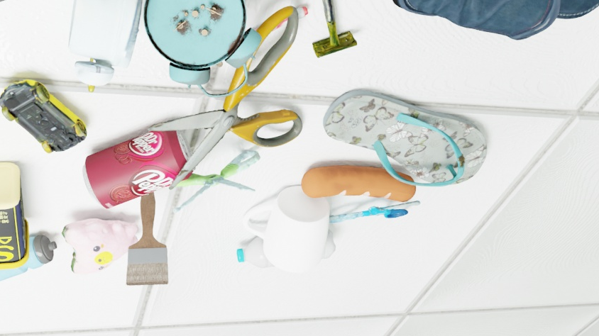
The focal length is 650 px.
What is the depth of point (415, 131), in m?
0.77
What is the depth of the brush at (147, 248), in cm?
74.1
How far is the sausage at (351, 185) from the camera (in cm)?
83.4
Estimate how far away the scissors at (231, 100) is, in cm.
67.5
